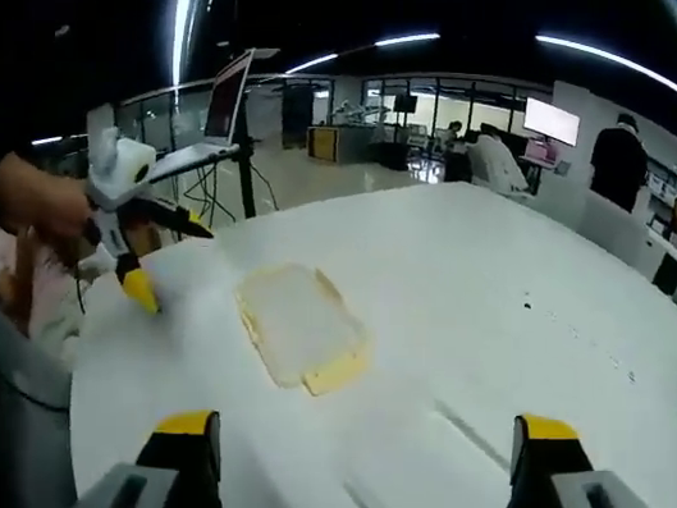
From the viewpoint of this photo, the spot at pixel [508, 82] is three hundred fifty-three centimetres away.
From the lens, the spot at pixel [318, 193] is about three hundred twenty-two centimetres away.
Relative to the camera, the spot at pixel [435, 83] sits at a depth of four hundred fifty-six centimetres.
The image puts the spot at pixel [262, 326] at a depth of twenty-nine centimetres.
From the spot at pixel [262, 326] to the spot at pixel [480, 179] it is one hundred ninety-eight centimetres.
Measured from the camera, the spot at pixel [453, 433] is seventeen centimetres away.
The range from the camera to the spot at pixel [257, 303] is thirty-two centimetres.
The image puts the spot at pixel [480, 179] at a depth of one hundred seventy-eight centimetres.
